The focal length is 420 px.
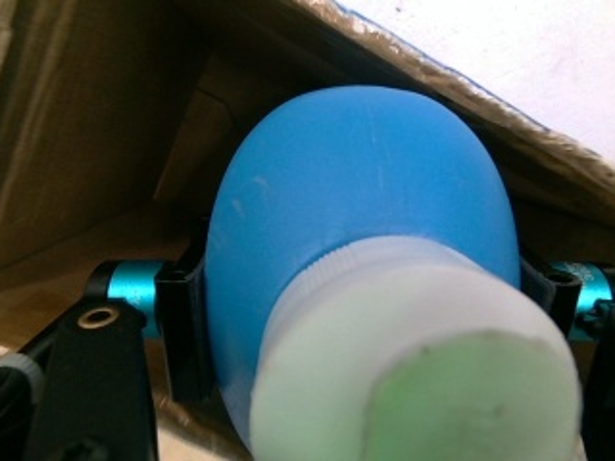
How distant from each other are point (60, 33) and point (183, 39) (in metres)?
0.091

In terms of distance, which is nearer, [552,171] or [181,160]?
[552,171]

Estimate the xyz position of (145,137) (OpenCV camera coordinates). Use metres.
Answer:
(-0.073, -0.042, 0.188)

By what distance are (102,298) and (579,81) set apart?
0.869ft

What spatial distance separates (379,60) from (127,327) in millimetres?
68

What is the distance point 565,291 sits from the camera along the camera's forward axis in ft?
0.260

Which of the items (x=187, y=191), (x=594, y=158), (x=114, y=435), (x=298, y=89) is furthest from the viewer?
(x=187, y=191)

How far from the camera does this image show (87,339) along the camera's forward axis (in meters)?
0.067

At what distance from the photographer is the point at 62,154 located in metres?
0.124

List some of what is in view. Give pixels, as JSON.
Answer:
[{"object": "blue bottle", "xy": [356, 221]}]

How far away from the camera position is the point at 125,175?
18.5cm

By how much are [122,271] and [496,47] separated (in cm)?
23.2

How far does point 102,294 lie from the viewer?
0.082 meters

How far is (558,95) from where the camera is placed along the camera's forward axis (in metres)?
0.235

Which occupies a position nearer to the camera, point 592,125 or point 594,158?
point 594,158

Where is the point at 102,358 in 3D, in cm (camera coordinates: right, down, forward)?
(-3.1, 1.9, 6.4)

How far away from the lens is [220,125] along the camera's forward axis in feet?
0.784

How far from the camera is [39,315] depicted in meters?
0.110
